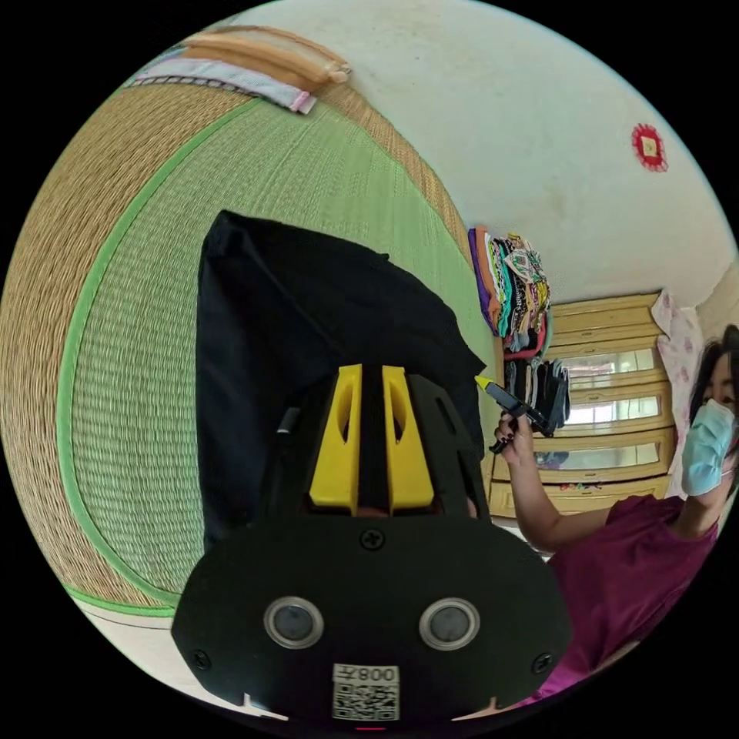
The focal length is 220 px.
Tell me if the spot at (503, 380) is nearer to the camera than 100 in. (yes/no)
yes
The spot at (512, 298) — depth? (in inches)
39.9 in from the camera.
Tell me the distance from the viewpoint to the spot at (556, 307). (in inches)
The depth is 75.4 in.
I'd like the distance from the camera to the spot at (473, 312). (in inches)
Somewhere near 37.6 in.
Taking the spot at (217, 375) as the reference, how far behind it is the spot at (566, 413) in depth? (in inches)
About 47.4 in further away.
Does the spot at (282, 302) lie beyond 10 in of the camera? (yes/no)
no
